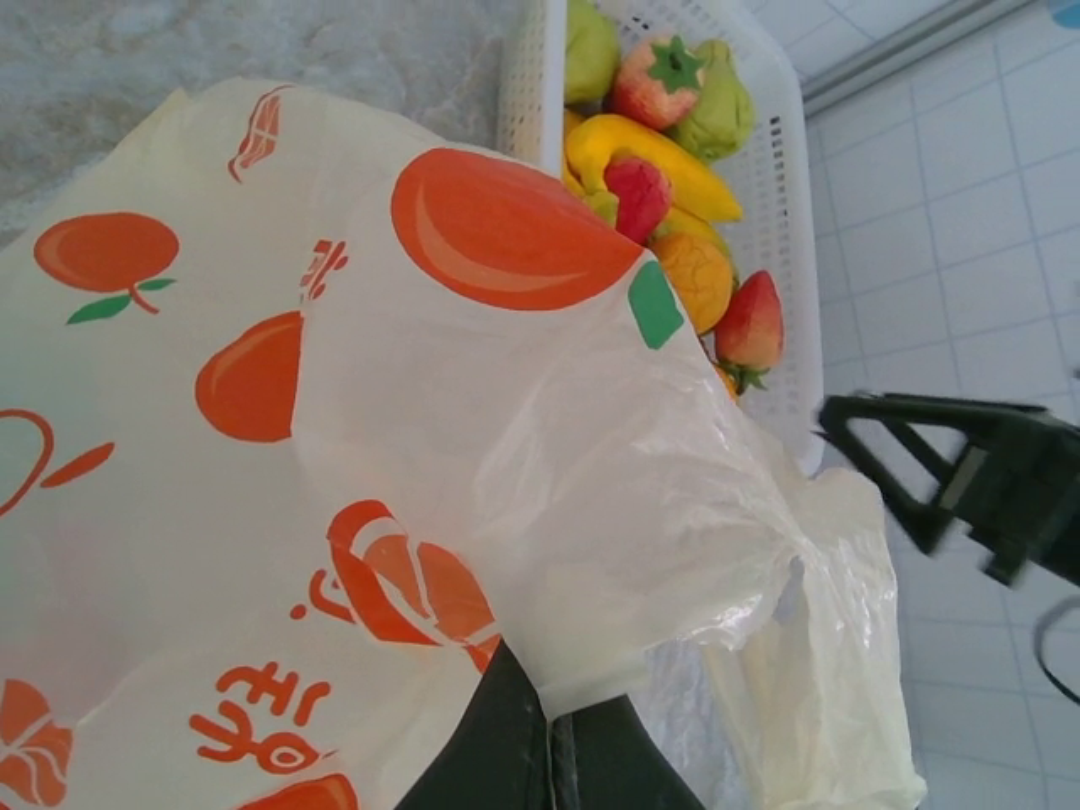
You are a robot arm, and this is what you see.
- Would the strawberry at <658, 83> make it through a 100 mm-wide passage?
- Yes.
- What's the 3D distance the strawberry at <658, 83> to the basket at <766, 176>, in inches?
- About 6.5 in, straight-line.
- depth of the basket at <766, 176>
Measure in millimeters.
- It's about 526 mm away.
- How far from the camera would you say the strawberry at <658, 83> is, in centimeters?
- It's roughly 40.2 cm from the lens.
